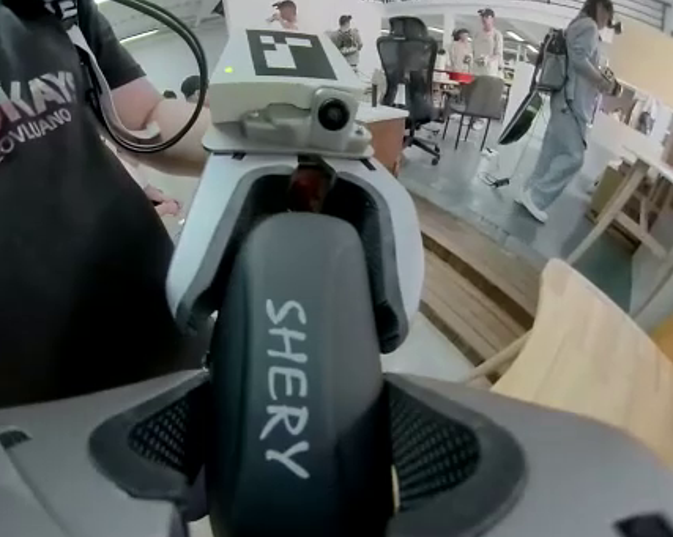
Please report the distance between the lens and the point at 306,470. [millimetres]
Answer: 68 mm
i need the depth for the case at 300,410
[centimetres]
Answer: 7.4 cm
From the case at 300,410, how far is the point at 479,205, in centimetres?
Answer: 187.6 cm
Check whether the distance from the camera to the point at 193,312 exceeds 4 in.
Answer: no
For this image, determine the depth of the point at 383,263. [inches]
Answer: 4.1 in
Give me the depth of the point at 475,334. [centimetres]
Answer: 109.9 cm
